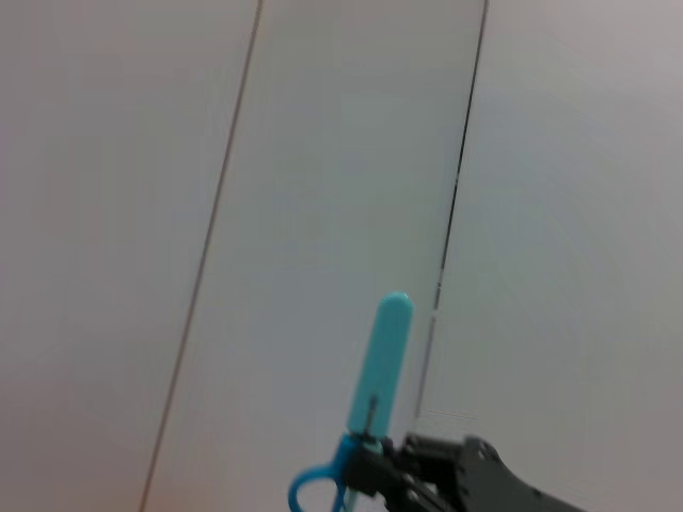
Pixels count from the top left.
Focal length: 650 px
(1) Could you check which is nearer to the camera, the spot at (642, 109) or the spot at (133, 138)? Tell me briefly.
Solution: Closer: the spot at (133, 138)
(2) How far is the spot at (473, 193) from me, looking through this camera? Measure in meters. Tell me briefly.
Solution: Around 0.862m.
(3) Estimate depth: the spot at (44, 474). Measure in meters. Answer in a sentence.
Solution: The depth is 0.436m.
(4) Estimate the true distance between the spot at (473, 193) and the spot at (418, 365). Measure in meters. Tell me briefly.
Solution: roughly 0.238m
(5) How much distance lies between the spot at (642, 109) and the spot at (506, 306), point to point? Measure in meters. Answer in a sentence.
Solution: The distance is about 0.277m.
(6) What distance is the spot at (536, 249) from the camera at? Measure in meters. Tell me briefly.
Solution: 0.793m from the camera.
